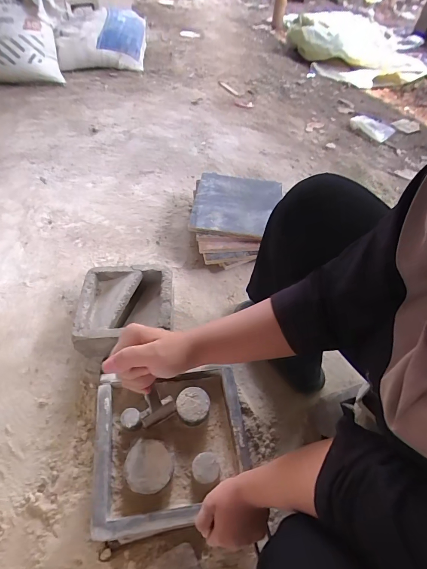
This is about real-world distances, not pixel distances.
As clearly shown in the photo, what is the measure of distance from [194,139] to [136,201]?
1.577ft

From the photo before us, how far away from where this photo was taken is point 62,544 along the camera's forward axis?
509mm

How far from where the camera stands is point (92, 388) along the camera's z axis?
675mm

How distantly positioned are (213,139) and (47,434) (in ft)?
3.895

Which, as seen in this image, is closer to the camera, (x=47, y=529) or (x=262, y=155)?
(x=47, y=529)

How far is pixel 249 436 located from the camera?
2.106 ft

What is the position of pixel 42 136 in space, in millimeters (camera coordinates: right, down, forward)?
(-640, -553, 1192)

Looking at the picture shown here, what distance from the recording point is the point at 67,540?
501 millimetres

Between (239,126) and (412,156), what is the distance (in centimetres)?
75.5

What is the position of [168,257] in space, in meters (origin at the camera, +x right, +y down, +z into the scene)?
(-0.130, -0.077, 0.916)

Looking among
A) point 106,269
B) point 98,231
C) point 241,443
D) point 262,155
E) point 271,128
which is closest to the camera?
point 241,443

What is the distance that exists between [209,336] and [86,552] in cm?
43.6

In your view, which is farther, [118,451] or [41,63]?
[41,63]

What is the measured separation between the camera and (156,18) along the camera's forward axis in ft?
7.028

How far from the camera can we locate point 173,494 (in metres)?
0.502

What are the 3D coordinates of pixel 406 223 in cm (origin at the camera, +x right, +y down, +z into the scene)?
(16.0, -5.1, 26.4)

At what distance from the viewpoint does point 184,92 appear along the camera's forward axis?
166.5 centimetres

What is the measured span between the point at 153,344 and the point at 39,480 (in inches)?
18.00

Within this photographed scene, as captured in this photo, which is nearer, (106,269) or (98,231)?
(106,269)

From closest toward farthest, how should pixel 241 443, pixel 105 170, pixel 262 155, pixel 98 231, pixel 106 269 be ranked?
pixel 241 443
pixel 106 269
pixel 98 231
pixel 105 170
pixel 262 155

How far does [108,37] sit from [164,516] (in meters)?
1.989

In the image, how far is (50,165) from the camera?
1.101 metres

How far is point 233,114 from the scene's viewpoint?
1532 millimetres
